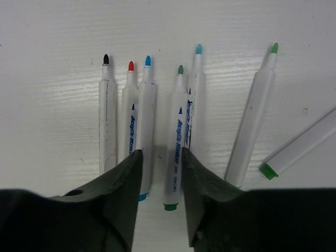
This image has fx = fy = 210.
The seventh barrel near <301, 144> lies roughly 106 mm from the fingertips.
